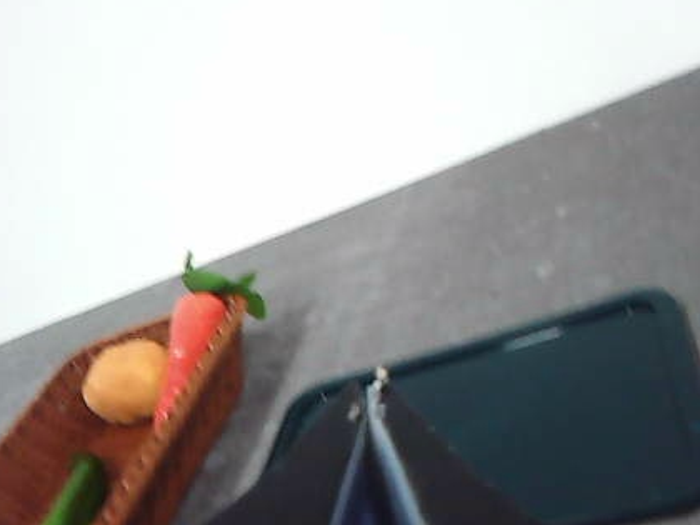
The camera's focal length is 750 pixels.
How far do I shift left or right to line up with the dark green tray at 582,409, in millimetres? Just about 113 millimetres right.
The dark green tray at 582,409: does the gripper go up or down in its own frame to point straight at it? Shift down.
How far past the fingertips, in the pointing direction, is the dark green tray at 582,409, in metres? 0.237 metres in the pointing direction.
